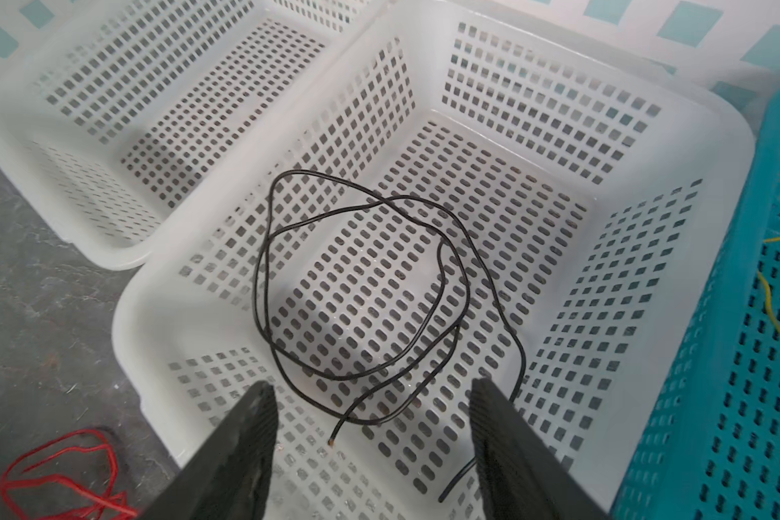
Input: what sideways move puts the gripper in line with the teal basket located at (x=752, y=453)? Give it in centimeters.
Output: 25.4 centimeters right to line up with the teal basket located at (x=752, y=453).
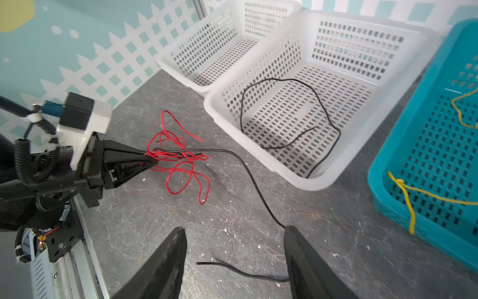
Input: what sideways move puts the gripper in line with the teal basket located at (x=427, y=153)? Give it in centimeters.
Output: 32.5 centimeters right to line up with the teal basket located at (x=427, y=153).
